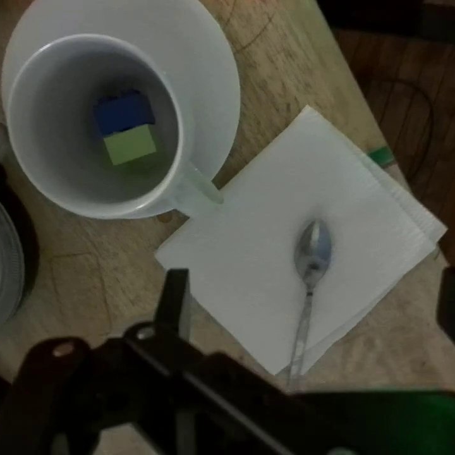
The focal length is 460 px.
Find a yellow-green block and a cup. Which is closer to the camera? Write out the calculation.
Yellow-green block: pixel (130, 144), depth ~ 30.8 cm
Cup: pixel (88, 67), depth ~ 26.8 cm
Depths: 26.8 < 30.8
Closer: cup
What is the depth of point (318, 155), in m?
0.343
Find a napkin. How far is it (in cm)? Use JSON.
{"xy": [307, 181], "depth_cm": 34.8}
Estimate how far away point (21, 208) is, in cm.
36.4
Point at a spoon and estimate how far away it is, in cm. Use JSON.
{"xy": [313, 250], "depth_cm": 34.4}
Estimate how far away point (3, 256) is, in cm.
33.7
